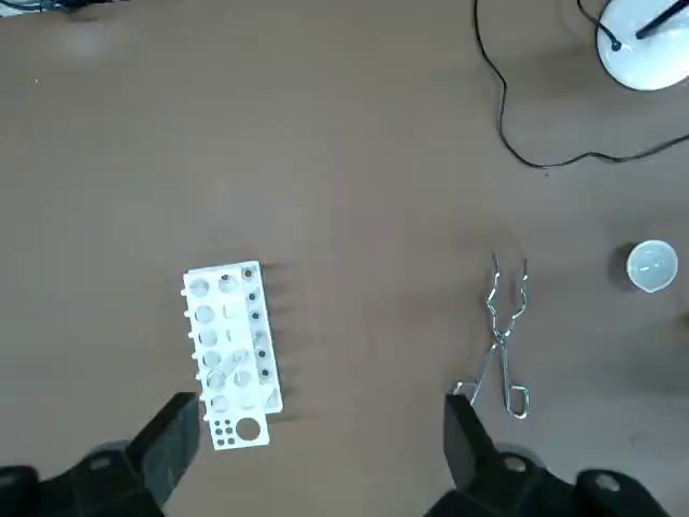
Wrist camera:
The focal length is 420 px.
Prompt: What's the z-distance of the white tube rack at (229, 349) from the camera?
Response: Close to 19.8 inches.

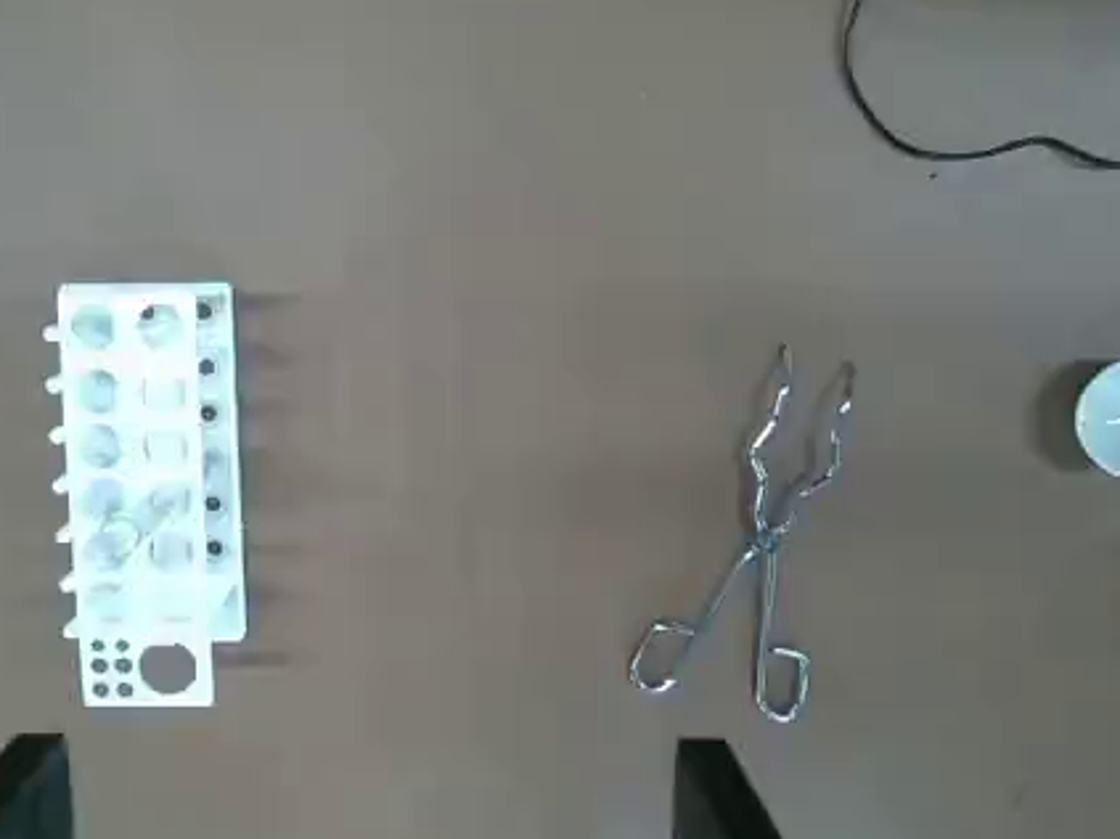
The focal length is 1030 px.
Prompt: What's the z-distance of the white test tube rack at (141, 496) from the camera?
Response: Close to 20.9 inches.

